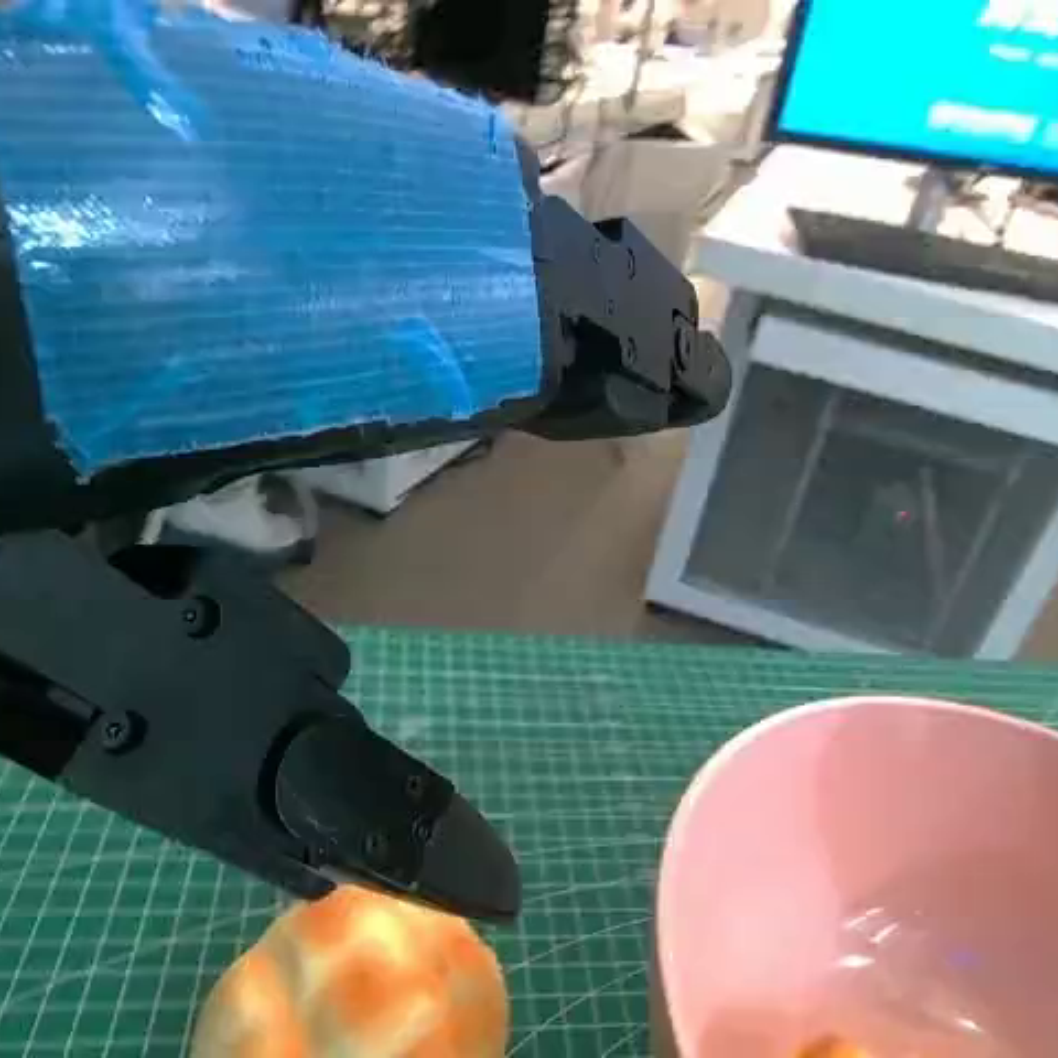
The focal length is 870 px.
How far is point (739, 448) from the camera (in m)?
1.177
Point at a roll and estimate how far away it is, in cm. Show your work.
Location: (358, 979)
Endpoints: (225, 970), (501, 970)
Span in pixels = 501 - 225 = 276 px
Real span ~ 7.1 cm
Depth = focal length * real span / span in pixels = 870 * 7.1 / 276 = 22.4 cm
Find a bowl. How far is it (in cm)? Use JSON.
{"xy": [948, 862], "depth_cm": 26.9}
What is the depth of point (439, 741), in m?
0.345
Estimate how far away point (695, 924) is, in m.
0.210
